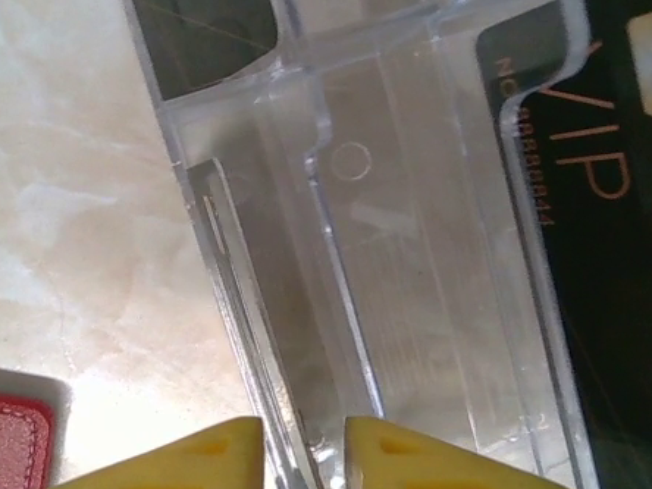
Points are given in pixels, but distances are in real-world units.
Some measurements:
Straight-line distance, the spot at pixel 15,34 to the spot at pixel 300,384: 4 in.
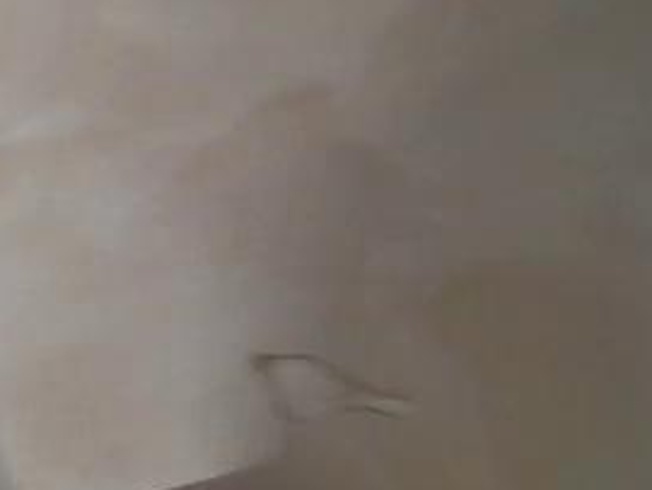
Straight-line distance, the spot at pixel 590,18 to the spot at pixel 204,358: 2 in.
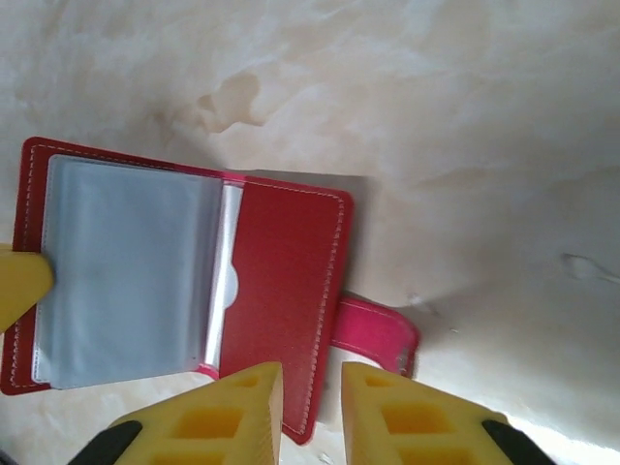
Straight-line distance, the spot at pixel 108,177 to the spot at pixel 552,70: 6 in.
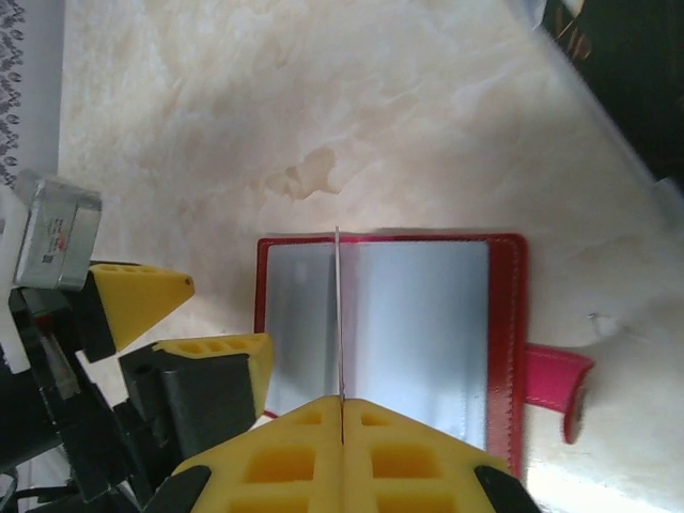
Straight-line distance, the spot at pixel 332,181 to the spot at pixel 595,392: 6 in.
